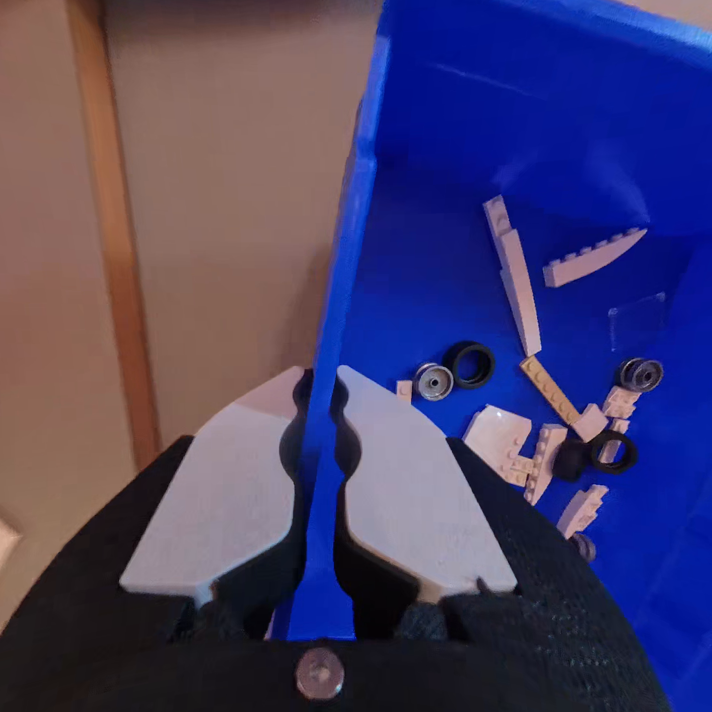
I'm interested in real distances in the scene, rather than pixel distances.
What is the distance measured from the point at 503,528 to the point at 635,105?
130 millimetres

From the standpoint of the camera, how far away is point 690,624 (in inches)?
7.10

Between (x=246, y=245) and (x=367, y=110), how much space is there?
0.513 feet

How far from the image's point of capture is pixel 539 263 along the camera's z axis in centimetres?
21.4

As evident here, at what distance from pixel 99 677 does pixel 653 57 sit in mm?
171

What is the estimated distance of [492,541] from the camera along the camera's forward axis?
0.070m

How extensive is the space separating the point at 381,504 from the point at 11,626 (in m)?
0.061

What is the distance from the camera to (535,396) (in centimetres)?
22.4

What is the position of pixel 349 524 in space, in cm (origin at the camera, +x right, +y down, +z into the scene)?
(-0.2, 3.2, 7.1)

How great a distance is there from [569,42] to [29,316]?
282 millimetres

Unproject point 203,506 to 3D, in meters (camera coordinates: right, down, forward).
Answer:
(-0.030, 0.029, 0.072)

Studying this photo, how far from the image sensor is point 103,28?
0.230 metres

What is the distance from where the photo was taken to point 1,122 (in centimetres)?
21.6

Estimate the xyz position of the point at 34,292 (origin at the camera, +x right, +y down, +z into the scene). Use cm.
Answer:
(-19.3, -3.6, 22.9)

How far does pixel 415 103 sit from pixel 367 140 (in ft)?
0.209

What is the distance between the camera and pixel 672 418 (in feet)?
0.696

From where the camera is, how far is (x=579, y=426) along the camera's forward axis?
8.81 inches

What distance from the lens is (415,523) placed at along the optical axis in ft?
0.236
